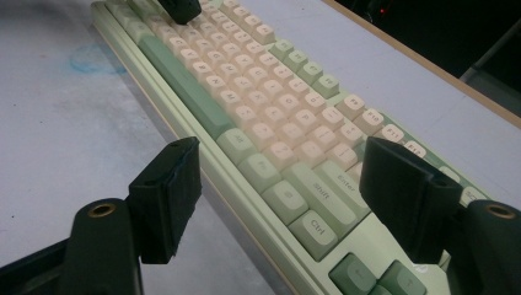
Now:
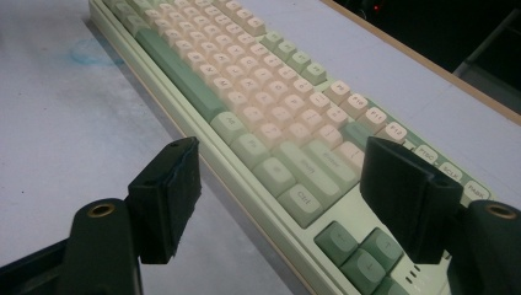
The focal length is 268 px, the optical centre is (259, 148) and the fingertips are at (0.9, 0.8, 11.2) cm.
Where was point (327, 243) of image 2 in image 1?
[343, 280]
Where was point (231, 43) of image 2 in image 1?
[239, 52]
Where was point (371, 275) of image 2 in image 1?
out of view
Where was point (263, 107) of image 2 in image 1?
[273, 123]
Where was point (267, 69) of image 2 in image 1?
[277, 81]
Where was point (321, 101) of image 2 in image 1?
[334, 117]
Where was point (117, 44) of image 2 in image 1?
[119, 52]
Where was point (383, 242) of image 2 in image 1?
[405, 279]
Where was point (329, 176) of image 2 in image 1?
[345, 201]
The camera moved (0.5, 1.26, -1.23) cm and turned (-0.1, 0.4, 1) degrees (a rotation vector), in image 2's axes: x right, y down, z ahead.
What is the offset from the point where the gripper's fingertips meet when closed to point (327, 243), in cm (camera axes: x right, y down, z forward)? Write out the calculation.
In image 1: (343, 280)
Lens distortion: small
Without the rotation = (343, 280) rotated by (0.1, -0.4, -1) degrees = (343, 278)
Disparity in y = 278 − 243 = 35 px
Pixels from centre = 278 − 148 = 130 px
Depth = (focal length × move down − pixels from centre × move ahead) ÷ disparity = (268 × 1.26 − 130 × (-1.23)) ÷ 35 = (337.68 − (-159.9)) ÷ 35 = 497.58 ÷ 35 = 14.2 cm
Right of the camera = (x − centre x) × depth ÷ focal length = (327 − 259) × 14.2 ÷ 268 = 3.6 cm
Down from the camera = (y − centre y) × depth ÷ focal length = (243 − 148) × 14.2 ÷ 268 = 5.0 cm
From the fingertips = (right, down, depth) − fingertips = (3.6, 5.0, 14.2) − (0.9, 0.8, 11.2) = (2.7, 4.2, 3.0) cm
Between the fingers? no
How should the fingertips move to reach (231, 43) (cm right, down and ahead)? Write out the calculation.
In image 1: (239, 52)
Lens distortion: small
Without the rotation = (239, 52) rotated by (0.1, -0.4, -1) degrees = (235, 52)
Disparity in y = 52 − 43 = 9 px, too small to triangulate
Depth by eye ≈ 24.4 cm
Right of the camera = (x − centre x) × depth ÷ focal length = (231 − 259) × 24.4 ÷ 268 = -2.5 cm
Down from the camera = (y − centre y) × depth ÷ focal length = (43 − 148) × 24.4 ÷ 268 = -9.6 cm
From the fingertips = (right, down, depth) − fingertips = (-2.5, -9.6, 24.4) − (0.9, 0.8, 11.2) = (-3.4, -10.4, 13.2) cm
Between the fingers? no
